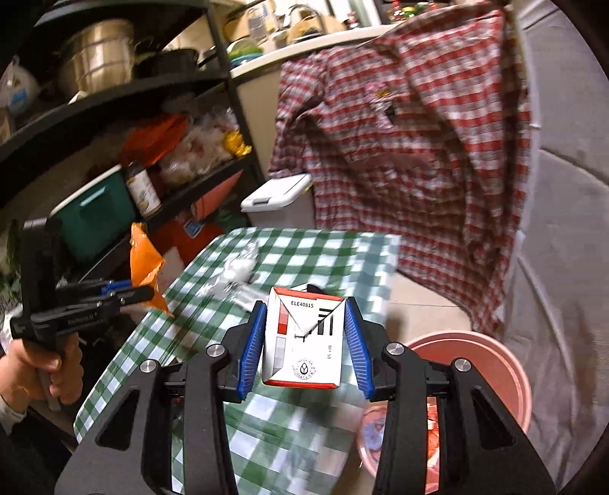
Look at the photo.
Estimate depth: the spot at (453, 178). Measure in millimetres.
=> I'd estimate 436 mm.
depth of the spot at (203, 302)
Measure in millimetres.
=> The depth is 427 mm.
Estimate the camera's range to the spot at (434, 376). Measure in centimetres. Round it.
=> 7 cm, roughly.
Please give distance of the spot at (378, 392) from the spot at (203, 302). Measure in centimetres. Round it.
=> It's about 43 cm.
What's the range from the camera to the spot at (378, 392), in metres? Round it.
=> The spot at (378, 392) sits about 0.06 m away.
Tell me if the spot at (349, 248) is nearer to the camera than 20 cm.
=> no
